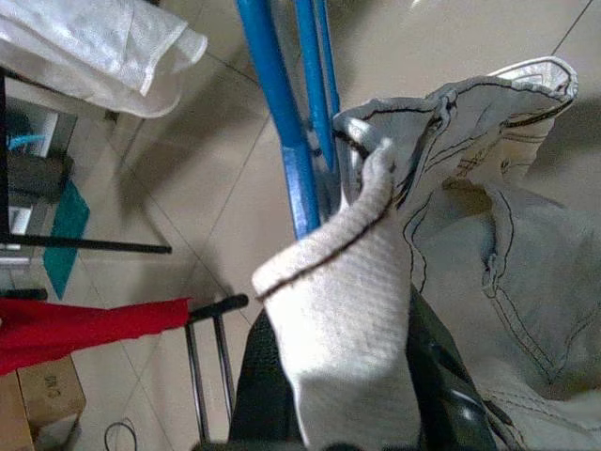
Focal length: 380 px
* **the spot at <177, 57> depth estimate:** 50 cm.
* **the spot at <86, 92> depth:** 51 cm.
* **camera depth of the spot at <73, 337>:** 77 cm.
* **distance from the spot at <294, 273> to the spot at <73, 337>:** 88 cm.
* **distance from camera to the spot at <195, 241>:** 120 cm.
